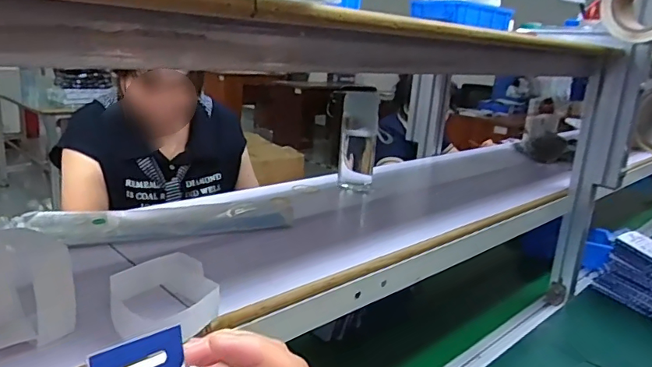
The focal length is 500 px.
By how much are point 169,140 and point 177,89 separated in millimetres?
128

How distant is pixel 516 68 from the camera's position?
0.954 metres

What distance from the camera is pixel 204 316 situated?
424 mm

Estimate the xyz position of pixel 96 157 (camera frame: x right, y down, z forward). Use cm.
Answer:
(-48.6, -5.6, 105.9)

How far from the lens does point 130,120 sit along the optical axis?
1085 mm

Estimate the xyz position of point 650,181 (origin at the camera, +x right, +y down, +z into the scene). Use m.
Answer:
(1.154, -0.009, 1.811)

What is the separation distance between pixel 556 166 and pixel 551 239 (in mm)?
208

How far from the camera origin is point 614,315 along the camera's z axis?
97.1 centimetres

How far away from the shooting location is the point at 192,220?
65.0 cm

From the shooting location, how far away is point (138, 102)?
3.296 feet

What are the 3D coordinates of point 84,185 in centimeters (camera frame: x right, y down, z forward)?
(-50.0, 0.3, 103.6)

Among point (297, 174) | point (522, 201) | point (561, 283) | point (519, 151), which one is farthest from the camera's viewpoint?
point (297, 174)

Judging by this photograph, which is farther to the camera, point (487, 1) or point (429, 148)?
point (429, 148)

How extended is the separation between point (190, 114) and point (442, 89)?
57.7 cm

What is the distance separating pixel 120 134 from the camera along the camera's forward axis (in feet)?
3.555

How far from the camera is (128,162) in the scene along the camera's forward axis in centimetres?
108.2

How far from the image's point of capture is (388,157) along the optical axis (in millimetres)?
1748

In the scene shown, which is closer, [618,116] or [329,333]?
[329,333]

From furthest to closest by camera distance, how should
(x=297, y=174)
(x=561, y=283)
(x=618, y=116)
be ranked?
(x=297, y=174), (x=561, y=283), (x=618, y=116)

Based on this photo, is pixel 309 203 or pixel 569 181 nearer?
pixel 309 203

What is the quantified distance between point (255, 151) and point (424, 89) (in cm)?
179.3

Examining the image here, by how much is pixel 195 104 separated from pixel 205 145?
0.097 metres

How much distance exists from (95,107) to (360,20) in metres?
0.876
